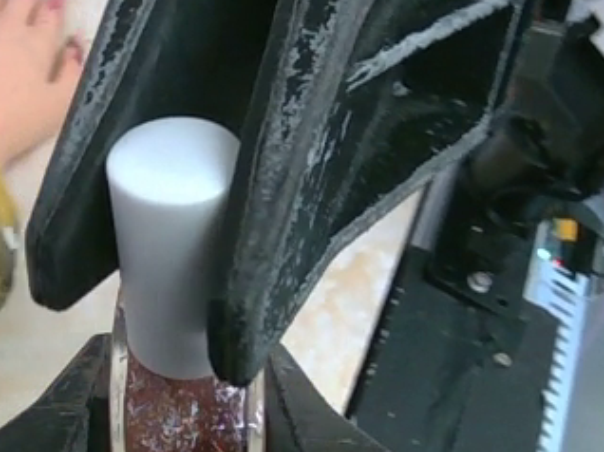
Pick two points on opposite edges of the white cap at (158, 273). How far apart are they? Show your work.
Physical size ≈ 3.1 cm
Opposite edges: (148, 366), (177, 117)
Size in the image = √((177 − 148)² + (366 − 117)²) = 251 px
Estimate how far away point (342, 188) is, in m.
0.116
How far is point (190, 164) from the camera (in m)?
0.089
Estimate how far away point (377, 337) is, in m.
0.503
